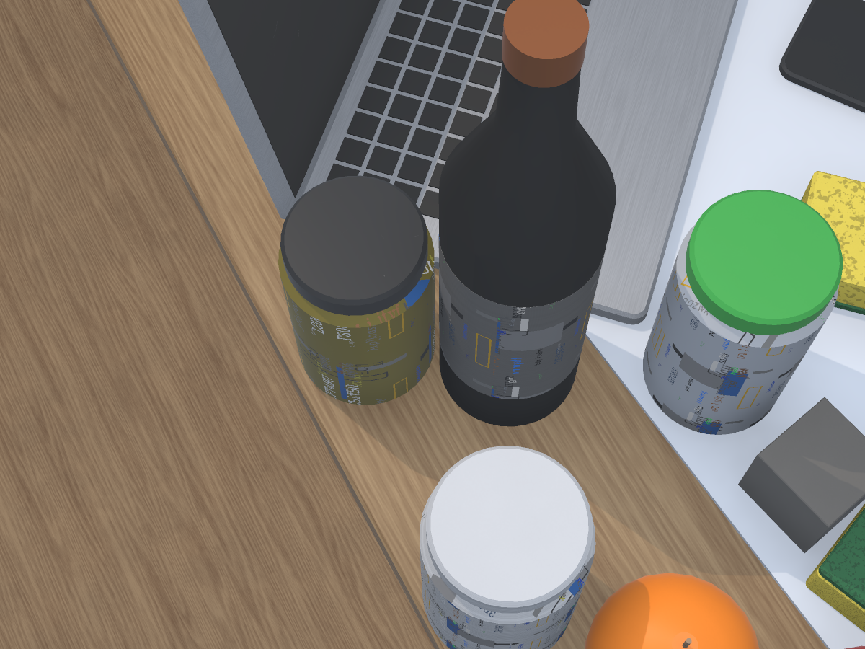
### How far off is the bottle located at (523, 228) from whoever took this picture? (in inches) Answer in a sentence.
I'd estimate 21 inches.

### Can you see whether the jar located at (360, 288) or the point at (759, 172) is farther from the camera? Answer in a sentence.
It's the point at (759, 172).

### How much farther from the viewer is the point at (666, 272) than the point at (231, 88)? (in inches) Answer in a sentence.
My estimate is 4 inches.

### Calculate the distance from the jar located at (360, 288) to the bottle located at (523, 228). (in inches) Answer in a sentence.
They're about 4 inches apart.

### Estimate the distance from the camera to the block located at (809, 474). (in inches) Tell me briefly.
About 26 inches.

